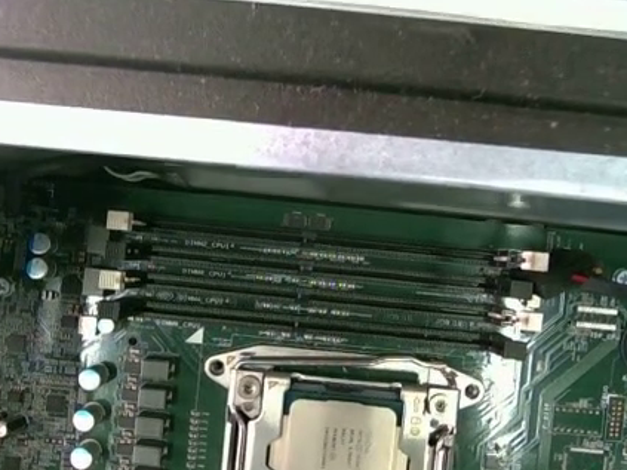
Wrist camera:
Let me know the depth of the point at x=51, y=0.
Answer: 6.7 cm
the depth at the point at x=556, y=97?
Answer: 6.7 cm
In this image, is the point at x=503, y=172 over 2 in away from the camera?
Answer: yes
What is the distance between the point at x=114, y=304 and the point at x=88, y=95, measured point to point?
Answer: 14.0 cm
